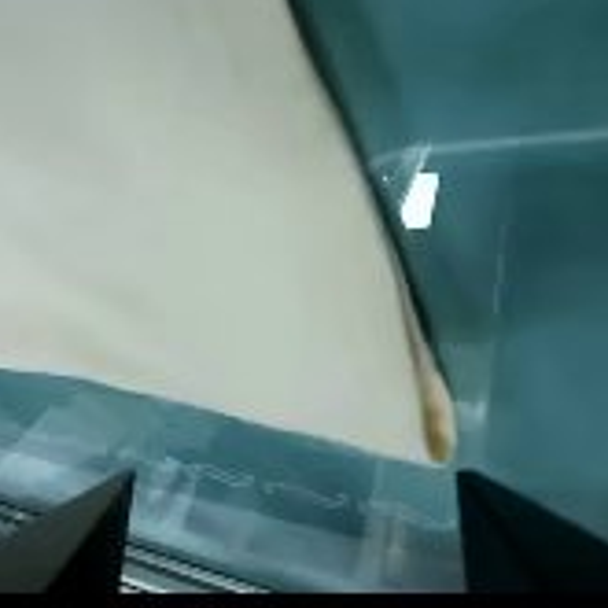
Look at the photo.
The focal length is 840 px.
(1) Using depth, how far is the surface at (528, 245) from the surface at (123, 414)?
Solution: 8.1 in
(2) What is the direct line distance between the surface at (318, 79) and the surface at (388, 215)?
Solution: 1.3 in
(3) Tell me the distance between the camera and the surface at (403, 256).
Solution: 7.4 in
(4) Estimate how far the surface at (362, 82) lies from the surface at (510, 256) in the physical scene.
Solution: 1.8 in
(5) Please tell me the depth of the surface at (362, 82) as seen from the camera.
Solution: 6.2 in
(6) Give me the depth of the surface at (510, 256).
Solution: 6.8 in
